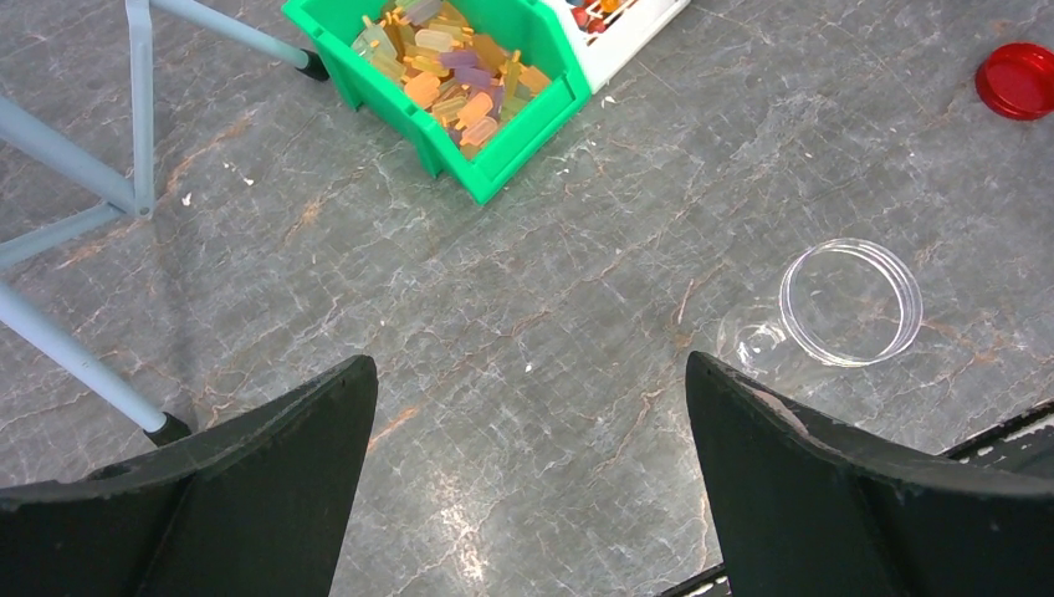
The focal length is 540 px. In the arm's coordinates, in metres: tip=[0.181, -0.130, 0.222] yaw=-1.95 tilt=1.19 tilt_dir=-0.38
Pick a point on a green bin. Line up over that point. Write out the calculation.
Green bin: at (513, 148)
Where the gripper would land: (538, 426)
Gap right in the image ≈ -0.014 m
Gap up in the image ≈ 0.184 m
Image right, in the arm's axes = (cos(yaw), sin(yaw)) = (cos(-1.95), sin(-1.95)) = (-0.370, -0.929)
Image up, in the arm's axes = (-sin(yaw), cos(yaw)) = (0.929, -0.370)
Move = gap right × image right + gap up × image up = -0.014 × (-0.370, -0.929) + 0.184 × (0.929, -0.370) = (0.176, -0.055) m
Goal = tip + move = (0.181, -0.130) + (0.176, -0.055) = (0.357, -0.185) m
Distance to move = √(0.176² + (-0.055)²) = 0.184 m
Lined up to begin with (within 0.02 m)? 0.184 ≥ 0.02, so no
